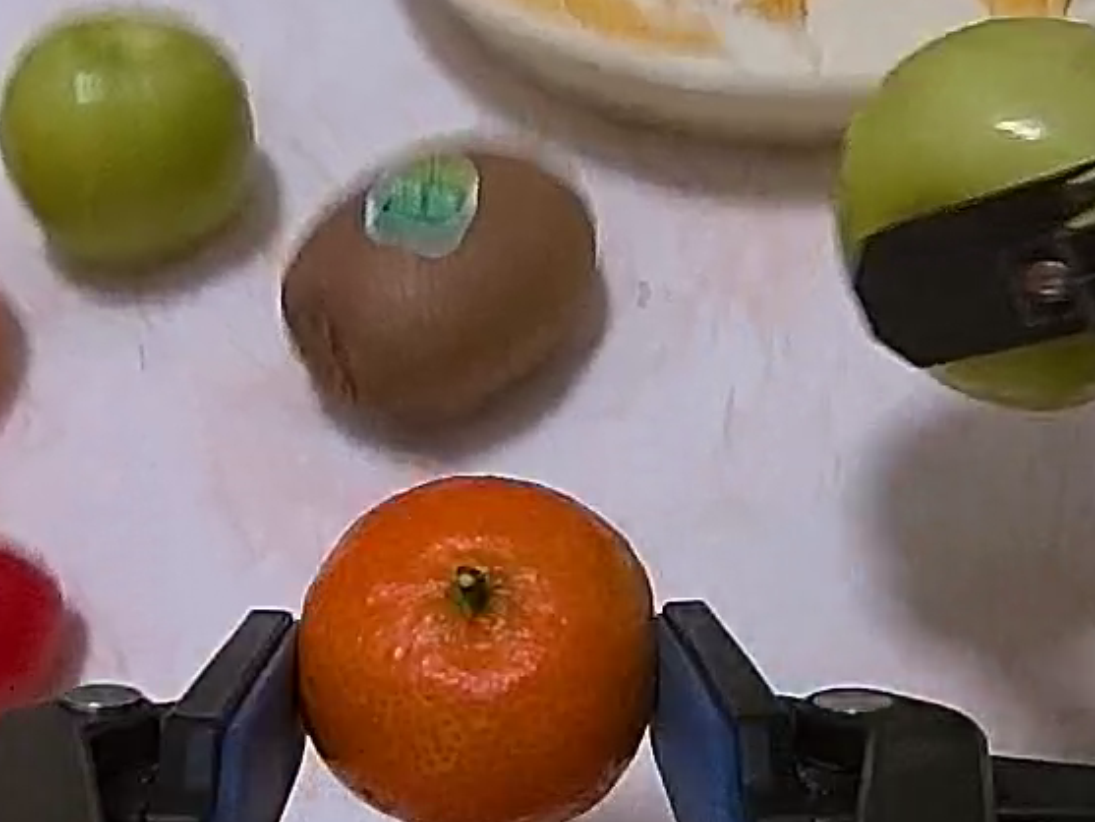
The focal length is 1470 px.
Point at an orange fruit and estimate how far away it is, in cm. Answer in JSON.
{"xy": [478, 663], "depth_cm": 13.2}
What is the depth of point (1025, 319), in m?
0.15
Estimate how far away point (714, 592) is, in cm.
24.7
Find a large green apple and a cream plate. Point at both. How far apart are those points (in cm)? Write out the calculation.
Large green apple: at (128, 122), depth ≈ 28.0 cm
Cream plate: at (783, 77), depth ≈ 28.1 cm
Offset across the image ≈ 12.8 cm
Depth offset = 28.1 - 28.0 = 0.1 cm
Distance = √(offset across the image² + depth offset²) = √(12.8² + 0.1²) = 12.8 cm
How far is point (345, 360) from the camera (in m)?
0.25
